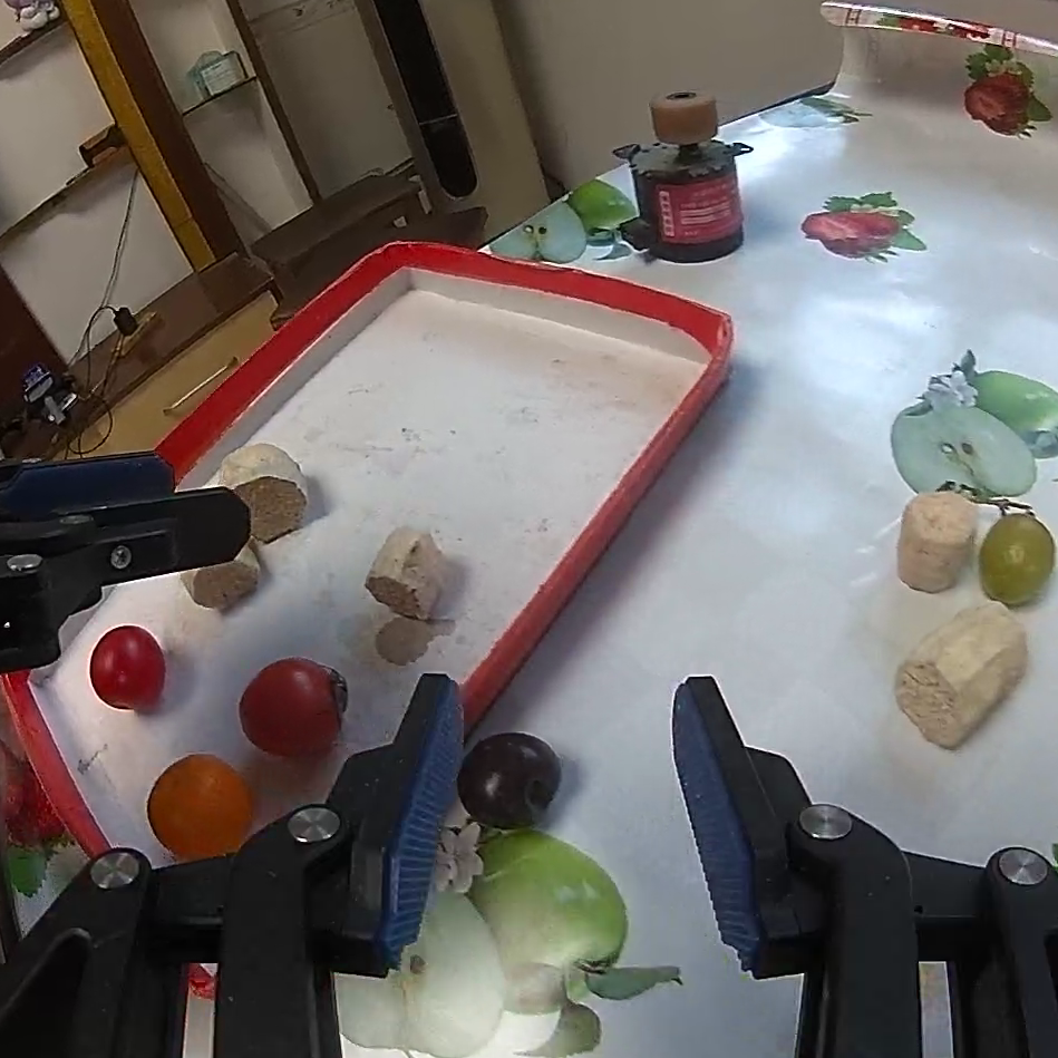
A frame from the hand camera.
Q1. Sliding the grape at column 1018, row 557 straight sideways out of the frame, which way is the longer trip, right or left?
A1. left

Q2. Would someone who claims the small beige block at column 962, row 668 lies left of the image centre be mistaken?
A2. yes

